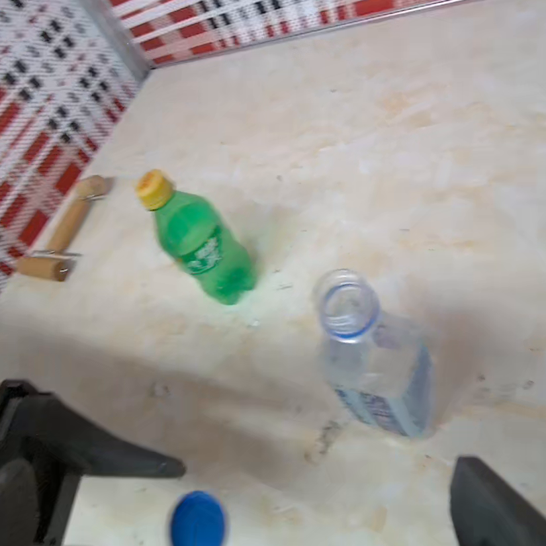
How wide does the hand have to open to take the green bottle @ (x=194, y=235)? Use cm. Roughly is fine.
6cm
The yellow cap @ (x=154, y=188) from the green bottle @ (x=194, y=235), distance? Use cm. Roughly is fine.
5cm
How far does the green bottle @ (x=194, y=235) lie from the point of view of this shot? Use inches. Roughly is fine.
16in
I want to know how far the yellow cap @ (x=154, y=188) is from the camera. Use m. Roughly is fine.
0.38m
